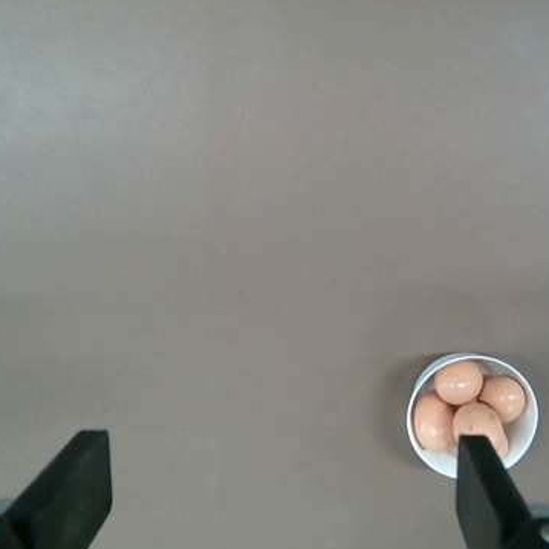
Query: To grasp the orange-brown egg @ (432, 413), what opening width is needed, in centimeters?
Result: roughly 3 cm
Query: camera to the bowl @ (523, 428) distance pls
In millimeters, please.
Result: Its depth is about 545 mm.
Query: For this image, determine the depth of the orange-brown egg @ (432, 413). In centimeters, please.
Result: It's about 54 cm away.
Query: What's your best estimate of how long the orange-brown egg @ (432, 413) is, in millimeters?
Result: My estimate is 49 mm.
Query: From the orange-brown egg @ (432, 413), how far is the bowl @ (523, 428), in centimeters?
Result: Looks like 9 cm.
